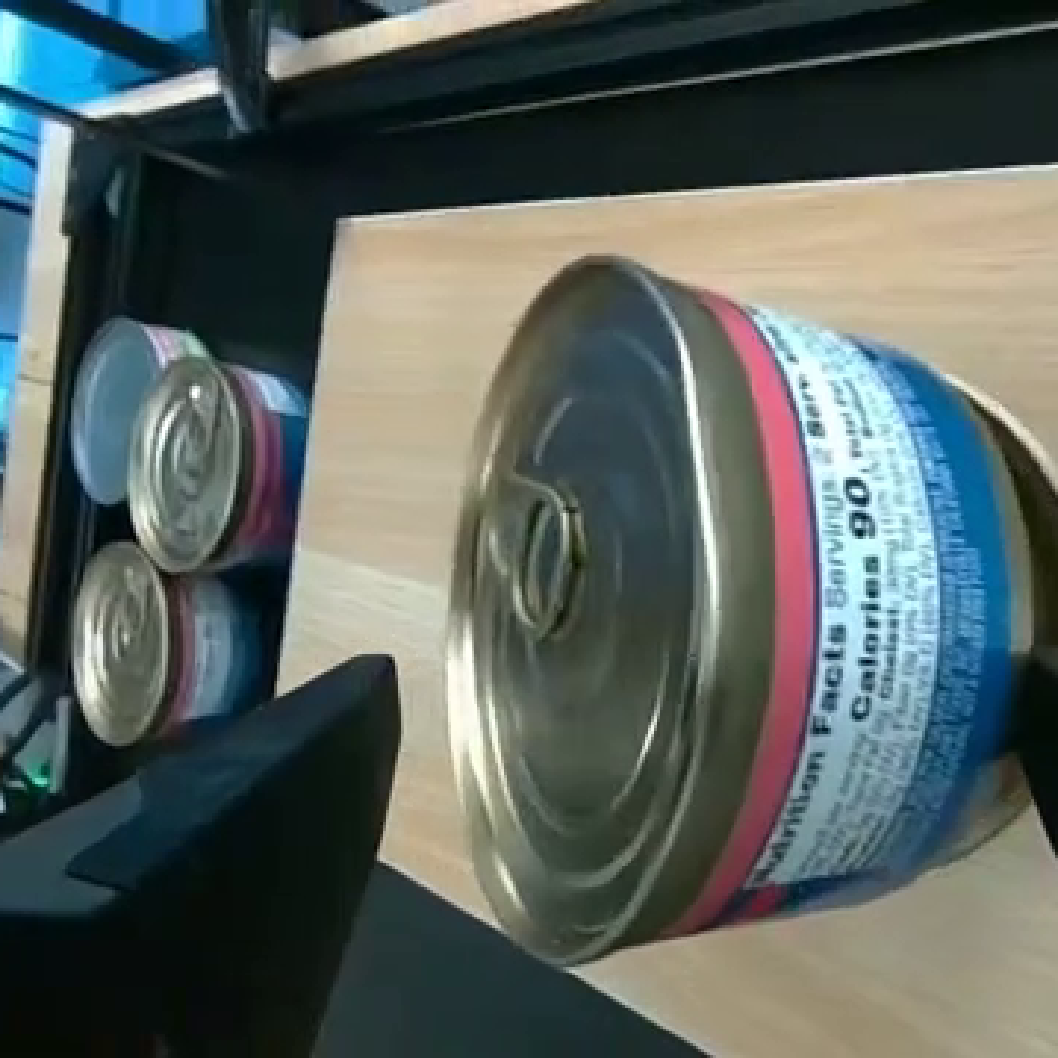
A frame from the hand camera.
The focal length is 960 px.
Operator: If I'm looking through this camera, how far away is the tin at [134, 349]?
Robot: about 16.8 inches
Operator: How much is the width of the salmon can at [782, 540]?
Robot: about 3.1 inches
